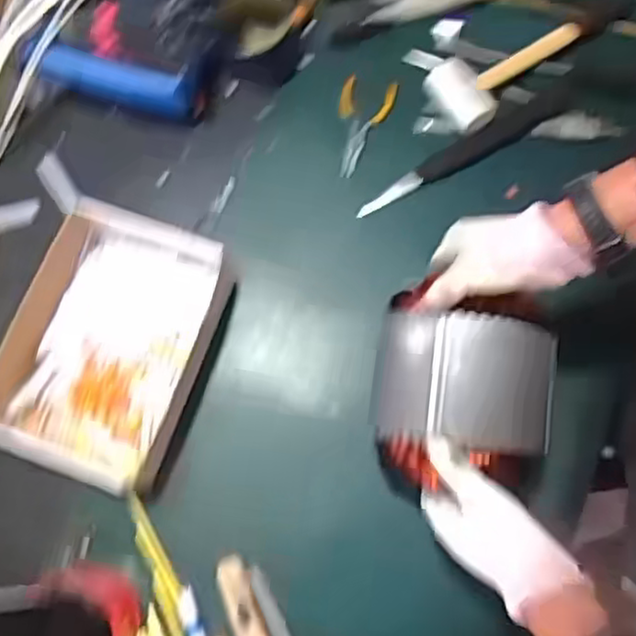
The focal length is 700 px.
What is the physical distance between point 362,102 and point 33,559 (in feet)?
1.969

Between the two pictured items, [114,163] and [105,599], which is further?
[114,163]

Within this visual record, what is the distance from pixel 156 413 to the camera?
72.1 centimetres

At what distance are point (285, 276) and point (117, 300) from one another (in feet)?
0.618

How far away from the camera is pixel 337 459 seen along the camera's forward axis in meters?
0.843

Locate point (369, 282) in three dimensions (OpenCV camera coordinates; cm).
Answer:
(5.9, -4.4, 81.8)

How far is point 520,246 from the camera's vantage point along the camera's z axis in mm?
520

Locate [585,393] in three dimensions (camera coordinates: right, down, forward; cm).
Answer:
(28.7, 7.9, 76.6)

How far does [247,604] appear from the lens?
676mm

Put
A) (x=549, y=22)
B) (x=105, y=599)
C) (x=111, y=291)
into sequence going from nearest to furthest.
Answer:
(x=105, y=599) < (x=111, y=291) < (x=549, y=22)

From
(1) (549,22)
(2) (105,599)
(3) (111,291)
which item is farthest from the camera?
(1) (549,22)

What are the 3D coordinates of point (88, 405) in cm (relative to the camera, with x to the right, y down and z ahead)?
(-23.4, 8.7, 71.2)

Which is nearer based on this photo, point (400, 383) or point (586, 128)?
point (586, 128)

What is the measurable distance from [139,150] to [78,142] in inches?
2.73

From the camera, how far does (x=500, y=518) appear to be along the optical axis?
49.6cm

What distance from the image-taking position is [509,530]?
1.606ft

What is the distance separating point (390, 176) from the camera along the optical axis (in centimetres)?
78.1

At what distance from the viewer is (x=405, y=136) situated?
790 millimetres

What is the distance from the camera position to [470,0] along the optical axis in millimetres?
809

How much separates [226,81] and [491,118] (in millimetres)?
312

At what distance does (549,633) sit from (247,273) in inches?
18.38

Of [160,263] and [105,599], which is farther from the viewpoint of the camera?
[160,263]

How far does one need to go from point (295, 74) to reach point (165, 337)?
13.95 inches
